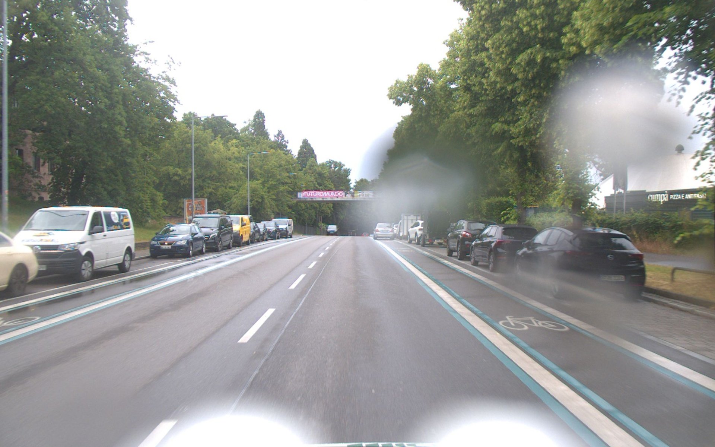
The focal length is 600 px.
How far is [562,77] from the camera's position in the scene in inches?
733

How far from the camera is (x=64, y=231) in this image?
52.2 feet

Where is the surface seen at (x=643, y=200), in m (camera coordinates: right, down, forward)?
(12.66, -0.81, 27.20)

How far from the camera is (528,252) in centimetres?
1469

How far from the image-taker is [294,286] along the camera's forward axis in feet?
45.3

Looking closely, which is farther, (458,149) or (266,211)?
(266,211)

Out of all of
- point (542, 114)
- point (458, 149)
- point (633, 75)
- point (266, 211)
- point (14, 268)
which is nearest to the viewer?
point (14, 268)

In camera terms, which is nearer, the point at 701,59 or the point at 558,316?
the point at 558,316

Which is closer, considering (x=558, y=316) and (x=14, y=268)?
(x=558, y=316)

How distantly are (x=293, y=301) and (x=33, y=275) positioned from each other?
6.45m

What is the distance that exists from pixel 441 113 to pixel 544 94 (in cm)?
1567

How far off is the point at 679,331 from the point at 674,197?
58.8ft

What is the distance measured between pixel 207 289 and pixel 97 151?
21254 millimetres

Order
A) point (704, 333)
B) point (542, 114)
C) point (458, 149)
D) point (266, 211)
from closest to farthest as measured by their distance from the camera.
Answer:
point (704, 333), point (542, 114), point (458, 149), point (266, 211)

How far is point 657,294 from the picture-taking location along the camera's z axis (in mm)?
12529

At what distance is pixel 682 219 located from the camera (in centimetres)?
2240

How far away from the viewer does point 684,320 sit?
32.0ft

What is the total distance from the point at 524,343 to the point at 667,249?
17.8 metres

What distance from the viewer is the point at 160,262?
23.3 meters

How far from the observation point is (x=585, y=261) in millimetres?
12099

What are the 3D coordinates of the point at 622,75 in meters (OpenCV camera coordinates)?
(8.52, -4.53, 19.78)

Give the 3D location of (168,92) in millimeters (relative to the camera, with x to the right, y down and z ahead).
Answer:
(-14655, -9078, 45124)

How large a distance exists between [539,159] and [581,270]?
52.7 feet
